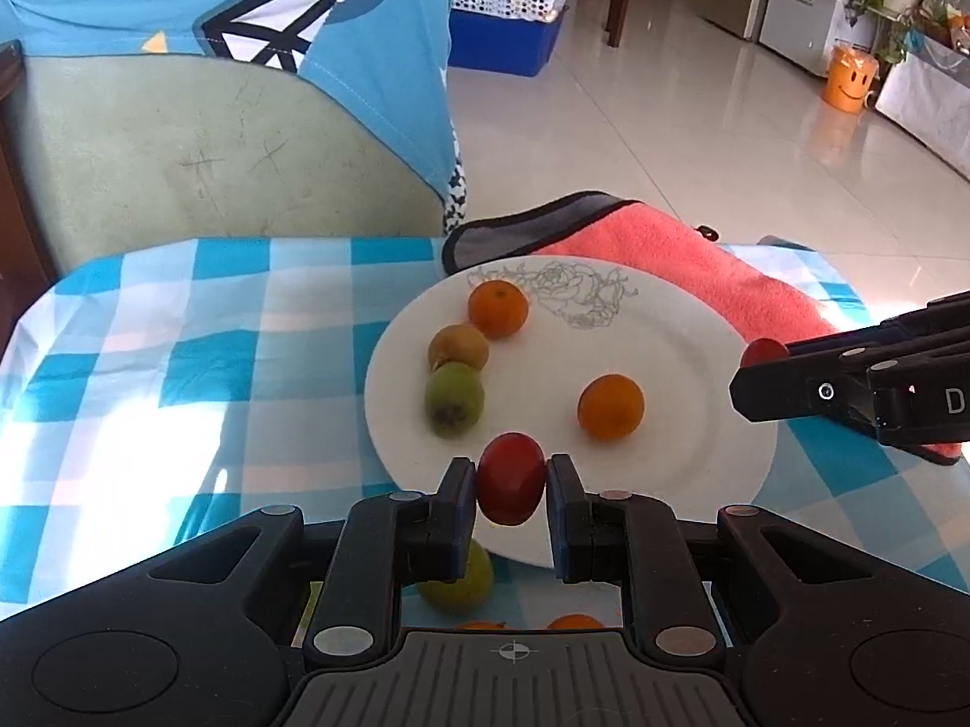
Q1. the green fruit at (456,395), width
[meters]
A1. Around 0.027 meters across.

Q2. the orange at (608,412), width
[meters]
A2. Around 0.031 meters across.

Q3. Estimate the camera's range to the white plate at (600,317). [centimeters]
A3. Roughly 33.6 centimeters.

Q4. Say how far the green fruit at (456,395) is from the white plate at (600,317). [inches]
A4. Roughly 4.5 inches in a straight line.

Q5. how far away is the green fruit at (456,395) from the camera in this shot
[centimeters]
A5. Somewhere near 25.6 centimeters.

